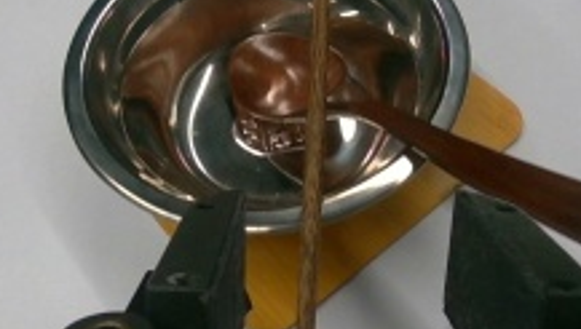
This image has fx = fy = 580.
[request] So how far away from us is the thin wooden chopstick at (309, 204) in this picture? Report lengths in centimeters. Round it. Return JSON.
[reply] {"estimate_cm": 16}
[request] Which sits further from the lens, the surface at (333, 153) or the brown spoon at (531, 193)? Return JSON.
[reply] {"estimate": "surface at (333, 153)"}
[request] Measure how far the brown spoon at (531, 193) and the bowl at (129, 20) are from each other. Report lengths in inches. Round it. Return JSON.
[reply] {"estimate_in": 6}
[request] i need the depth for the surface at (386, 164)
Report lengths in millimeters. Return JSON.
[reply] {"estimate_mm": 176}
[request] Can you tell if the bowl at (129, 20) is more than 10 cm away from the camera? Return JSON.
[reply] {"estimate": true}
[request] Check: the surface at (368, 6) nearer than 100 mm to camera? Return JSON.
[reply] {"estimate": false}
